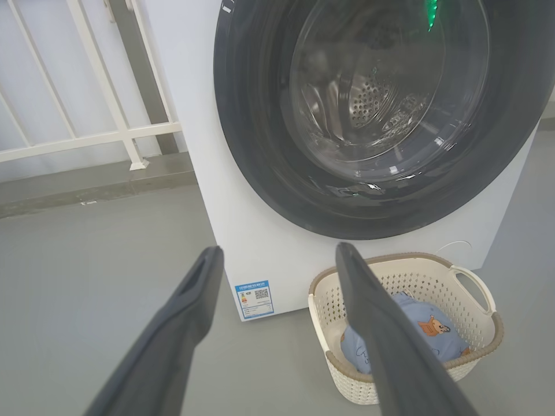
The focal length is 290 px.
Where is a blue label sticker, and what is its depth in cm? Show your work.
Pixel: (253, 292)
Edges: (239, 302), (270, 296)
Apparent size = sqrt((270 - 239)**2 + (302 - 296)**2) = 32 px
Actual size ~ 6.1 cm
Distance from the camera = focal length * actual size / apparent size = 290 * 6.1 / 32 = 55.3 cm
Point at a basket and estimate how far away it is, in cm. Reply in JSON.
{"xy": [417, 272], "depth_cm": 57.3}
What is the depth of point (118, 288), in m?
0.730
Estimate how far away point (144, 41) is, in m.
0.895
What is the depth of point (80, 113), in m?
0.990
